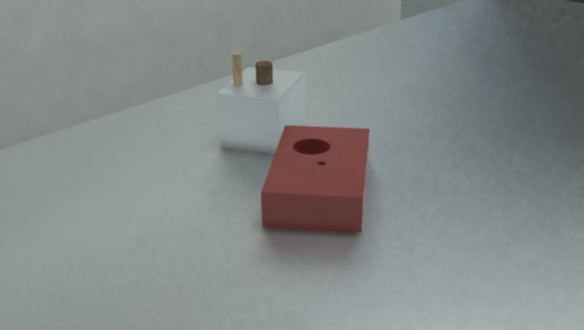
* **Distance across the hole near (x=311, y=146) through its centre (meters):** 0.03
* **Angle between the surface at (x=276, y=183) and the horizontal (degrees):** 0
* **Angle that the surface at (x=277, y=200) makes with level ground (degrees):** 90
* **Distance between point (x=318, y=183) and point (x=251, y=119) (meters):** 0.14
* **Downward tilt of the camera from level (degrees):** 27
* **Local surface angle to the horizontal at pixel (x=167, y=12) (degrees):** 90
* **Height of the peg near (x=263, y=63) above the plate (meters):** 0.02
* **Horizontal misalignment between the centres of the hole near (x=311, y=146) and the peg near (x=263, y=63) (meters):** 0.11
